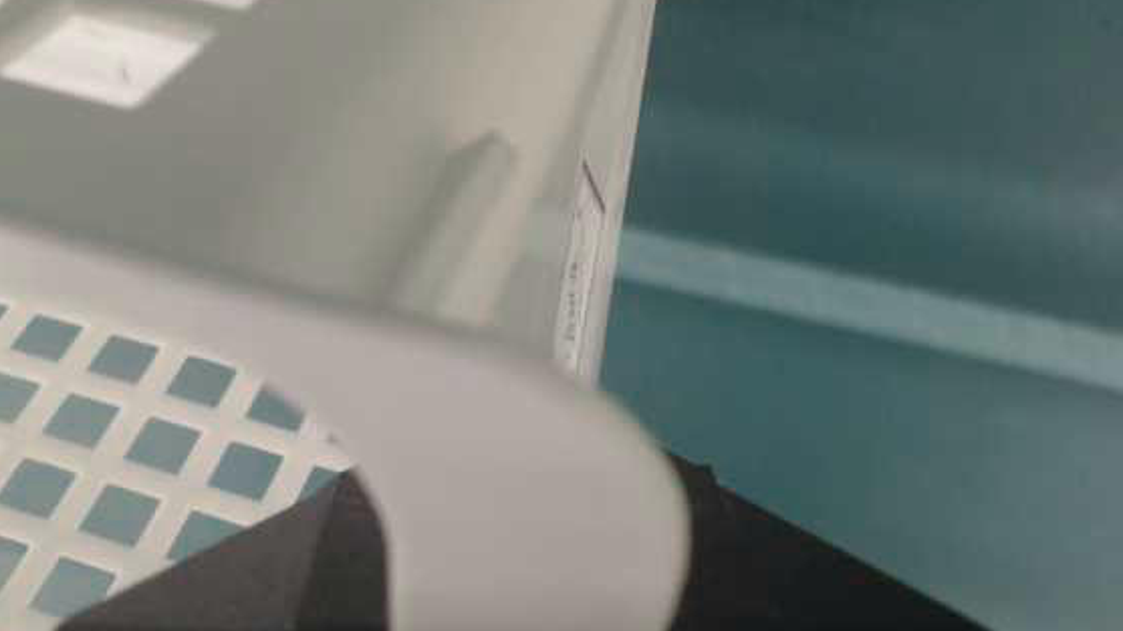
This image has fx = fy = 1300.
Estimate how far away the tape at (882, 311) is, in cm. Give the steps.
Actual size: about 1.3 cm
Edges: (868, 335), (880, 280)
Apparent size = sqrt((880 - 868)^2 + (335 - 280)^2) = 56 px
Distance from the camera = focal length * actual size / apparent size = 1300 * 1.3 / 56 = 30.2 cm
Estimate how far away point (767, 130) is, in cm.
27.1
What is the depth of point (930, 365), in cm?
29.1
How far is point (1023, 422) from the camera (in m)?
0.29
